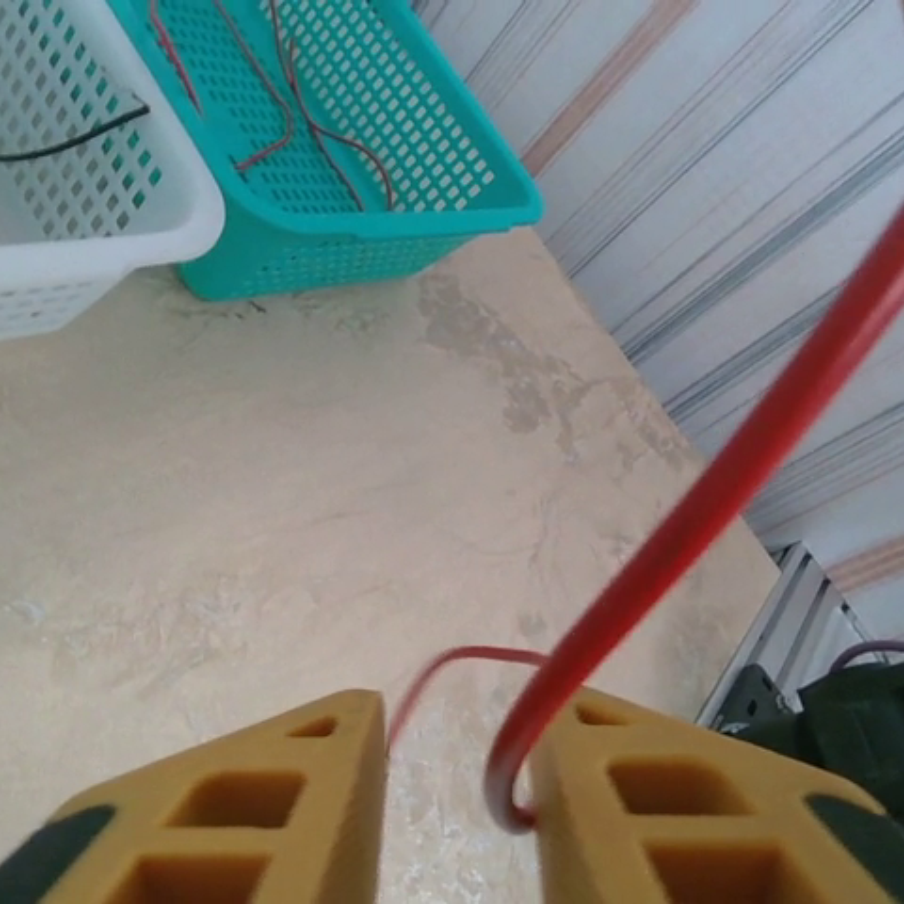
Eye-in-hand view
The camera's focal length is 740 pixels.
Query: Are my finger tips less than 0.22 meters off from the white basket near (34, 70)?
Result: no
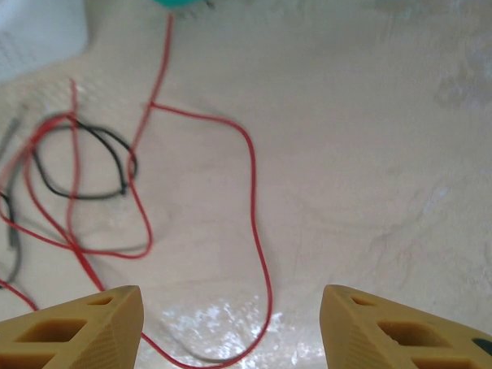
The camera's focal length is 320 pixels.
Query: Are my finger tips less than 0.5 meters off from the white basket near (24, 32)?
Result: yes
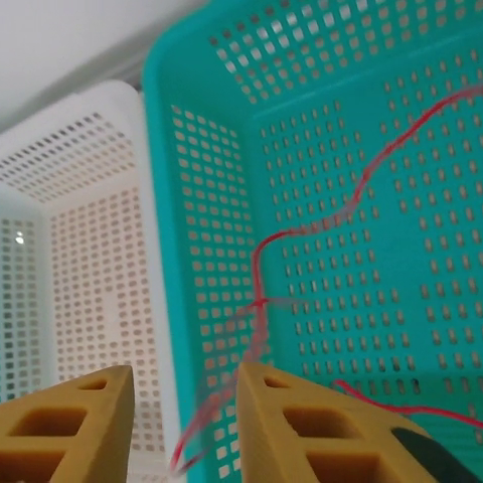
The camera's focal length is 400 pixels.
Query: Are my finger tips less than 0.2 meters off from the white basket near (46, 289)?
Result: no
